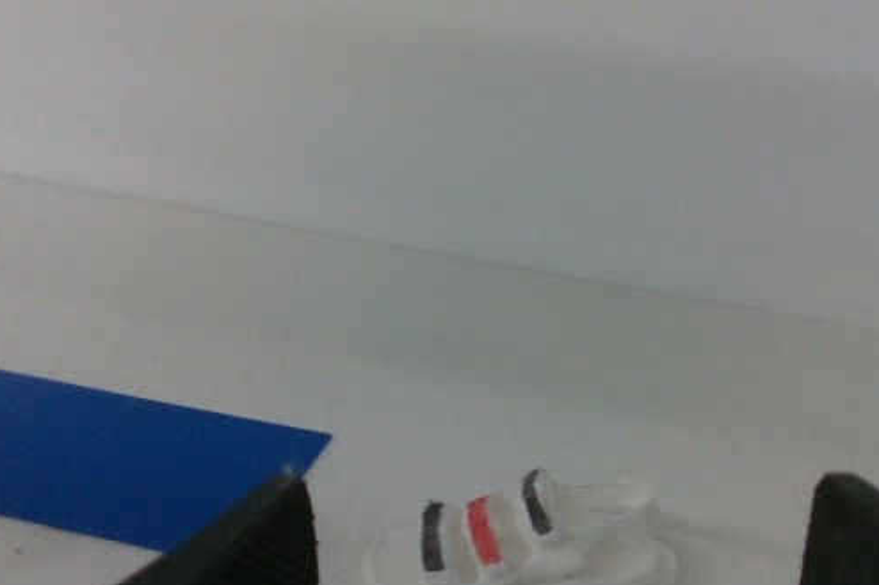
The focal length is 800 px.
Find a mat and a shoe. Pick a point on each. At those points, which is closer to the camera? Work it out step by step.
Mat: at (118, 457), depth ≈ 39.6 cm
Shoe: at (518, 555), depth ≈ 30.7 cm
Depths: 30.7 < 39.6
Closer to the camera: shoe
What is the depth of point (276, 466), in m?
0.403
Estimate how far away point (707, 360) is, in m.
0.554
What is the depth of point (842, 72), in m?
0.548
